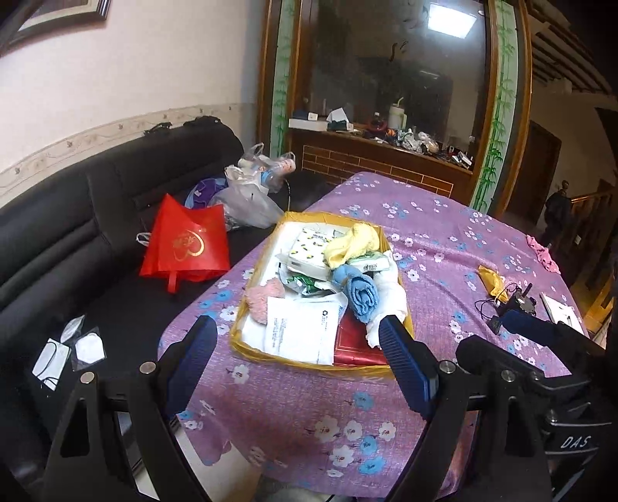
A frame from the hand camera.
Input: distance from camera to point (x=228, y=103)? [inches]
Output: 56.8 in
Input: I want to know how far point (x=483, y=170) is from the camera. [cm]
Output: 112.6 cm
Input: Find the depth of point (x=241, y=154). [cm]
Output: 144.8 cm
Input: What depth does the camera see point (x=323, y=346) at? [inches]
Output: 9.0 in
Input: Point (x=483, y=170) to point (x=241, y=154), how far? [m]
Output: 1.604 m
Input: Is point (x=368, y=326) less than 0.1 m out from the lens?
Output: No
